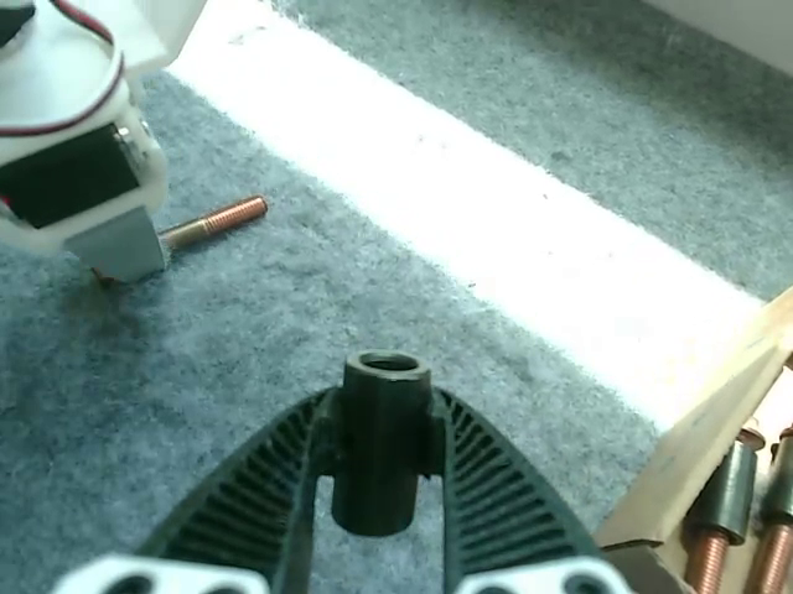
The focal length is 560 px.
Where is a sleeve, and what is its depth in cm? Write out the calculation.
Pixel: (381, 433)
Opposite edges: (380, 537), (396, 352)
Apparent size = √((396 - 380)² + (537 - 352)²) = 186 px
Physical size ≈ 4.3 cm
Distance from the camera = focal length × physical size / apparent size = 560 × 4.3 / 186 = 12.9 cm
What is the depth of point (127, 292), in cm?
22.7
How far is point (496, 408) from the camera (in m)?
0.223
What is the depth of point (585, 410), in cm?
22.7
